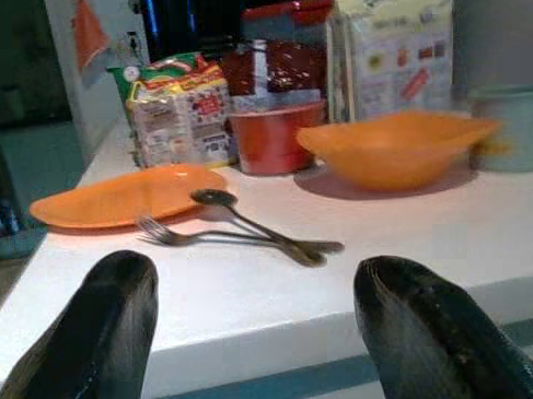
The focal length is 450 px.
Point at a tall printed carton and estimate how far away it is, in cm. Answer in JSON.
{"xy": [396, 47], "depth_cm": 52.3}
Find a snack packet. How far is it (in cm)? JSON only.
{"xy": [182, 109], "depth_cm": 59.9}
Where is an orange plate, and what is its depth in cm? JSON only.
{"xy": [130, 197], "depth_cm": 54.0}
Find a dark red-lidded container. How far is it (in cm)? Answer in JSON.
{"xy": [280, 51], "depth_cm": 59.6}
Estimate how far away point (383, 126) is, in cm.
51.6
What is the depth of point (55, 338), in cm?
6.7
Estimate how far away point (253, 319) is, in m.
0.26
